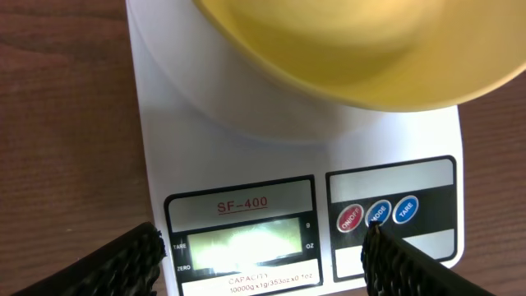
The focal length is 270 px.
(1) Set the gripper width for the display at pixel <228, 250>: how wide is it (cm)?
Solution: 2.0 cm
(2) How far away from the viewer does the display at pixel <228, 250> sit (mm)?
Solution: 122 mm
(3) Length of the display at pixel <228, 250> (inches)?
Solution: 2.0 in
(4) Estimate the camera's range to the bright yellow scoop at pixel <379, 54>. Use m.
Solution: 0.106 m
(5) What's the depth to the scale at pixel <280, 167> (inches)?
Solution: 4.8 in
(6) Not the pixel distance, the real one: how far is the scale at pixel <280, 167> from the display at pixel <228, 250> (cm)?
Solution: 4.5 cm
